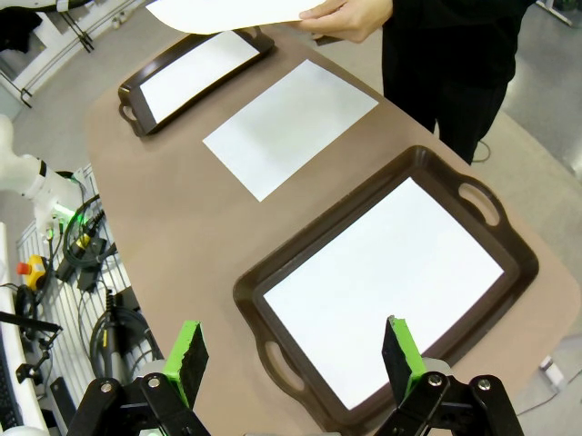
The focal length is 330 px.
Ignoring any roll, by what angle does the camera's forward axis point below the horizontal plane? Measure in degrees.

62 deg.

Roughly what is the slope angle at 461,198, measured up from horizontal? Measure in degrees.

11 deg.

